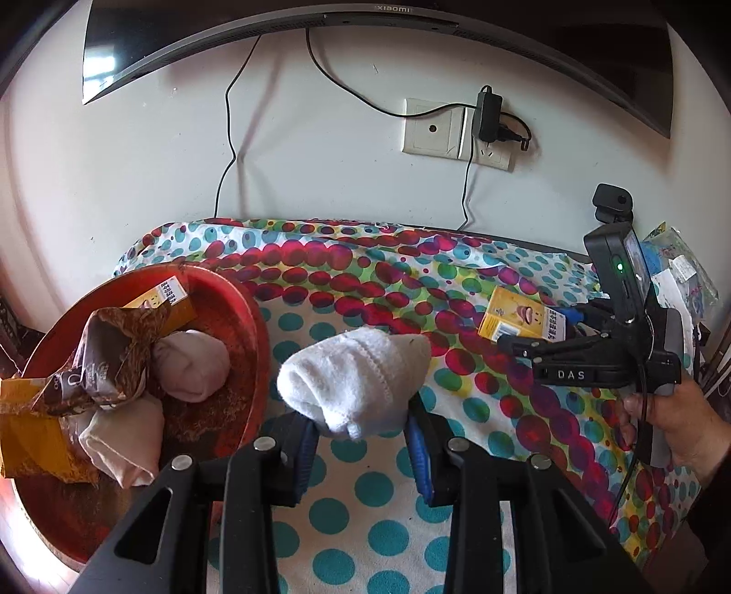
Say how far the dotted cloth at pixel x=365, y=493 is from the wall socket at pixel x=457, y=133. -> That's roughly 0.428 m.
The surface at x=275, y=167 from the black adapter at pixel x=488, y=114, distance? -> Estimated: 0.316 m.
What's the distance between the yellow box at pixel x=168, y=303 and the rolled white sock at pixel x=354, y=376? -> Best guess: 0.200 m.
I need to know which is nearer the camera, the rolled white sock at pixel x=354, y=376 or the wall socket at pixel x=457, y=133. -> The rolled white sock is in front.
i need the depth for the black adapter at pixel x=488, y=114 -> Estimated at 0.261 m.
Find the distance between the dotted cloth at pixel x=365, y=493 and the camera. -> I'd estimate 0.152 m.
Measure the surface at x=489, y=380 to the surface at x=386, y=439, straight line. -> Just about 0.103 m.
